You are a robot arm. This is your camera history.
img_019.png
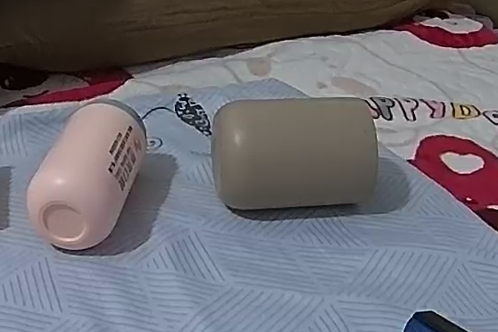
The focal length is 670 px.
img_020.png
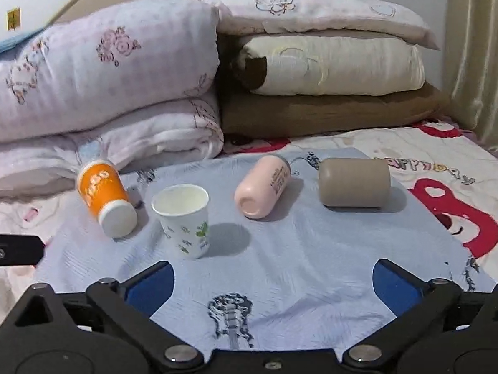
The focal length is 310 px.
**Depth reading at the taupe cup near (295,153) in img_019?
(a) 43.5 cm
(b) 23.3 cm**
a

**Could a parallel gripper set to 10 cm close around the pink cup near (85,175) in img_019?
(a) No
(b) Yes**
b

